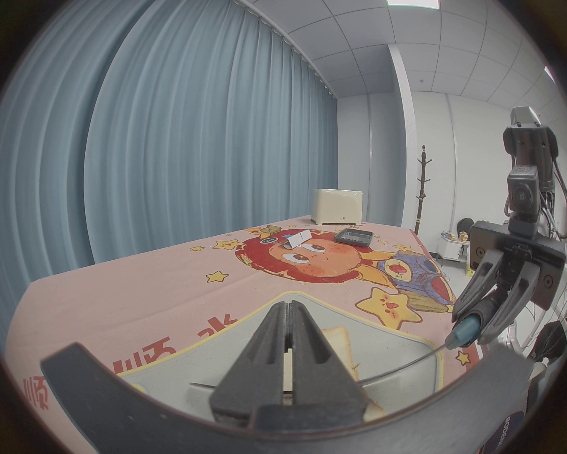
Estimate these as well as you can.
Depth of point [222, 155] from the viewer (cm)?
94.3 cm

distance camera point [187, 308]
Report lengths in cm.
15.5 cm

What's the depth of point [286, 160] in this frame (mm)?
1488 mm

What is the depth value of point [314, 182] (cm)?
203.5 cm

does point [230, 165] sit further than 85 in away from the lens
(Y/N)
N

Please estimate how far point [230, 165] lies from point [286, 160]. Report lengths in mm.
663 mm

